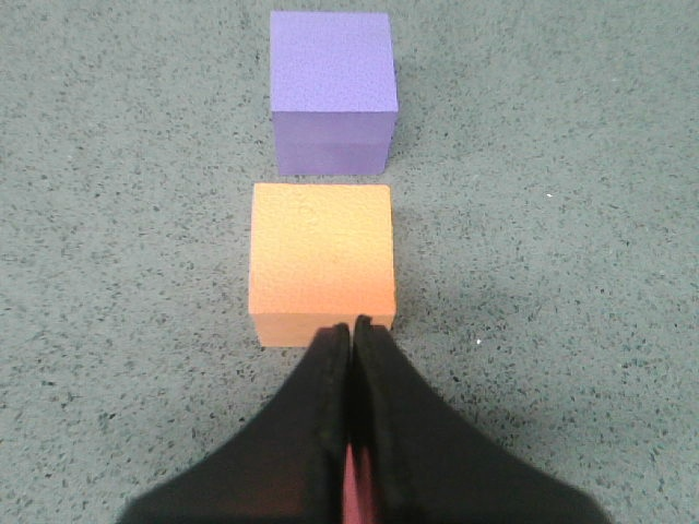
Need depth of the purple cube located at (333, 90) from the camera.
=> around 10.1 in
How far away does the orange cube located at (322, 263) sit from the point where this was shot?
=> around 8.7 in
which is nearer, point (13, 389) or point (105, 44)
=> point (13, 389)
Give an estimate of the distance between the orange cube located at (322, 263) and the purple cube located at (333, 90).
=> around 3.5 in
